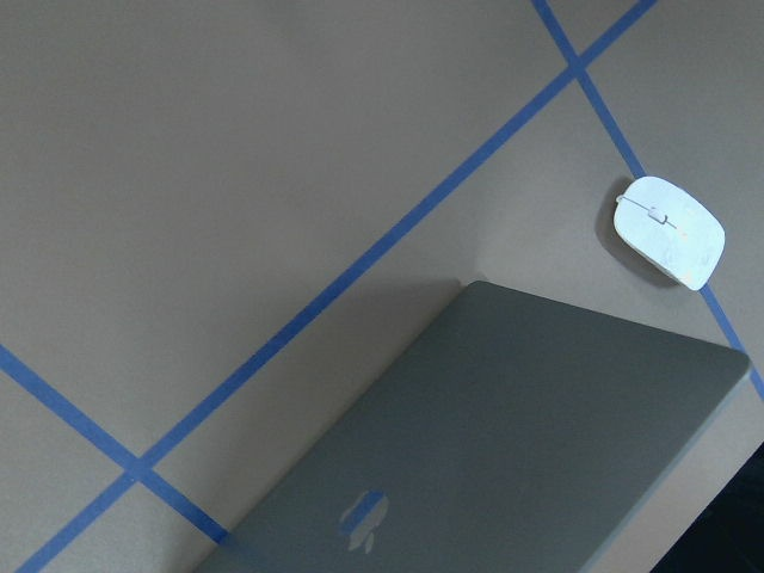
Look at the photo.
I'm curious how wide the mouse is. Use cm. No need to be exact.
6 centimetres.
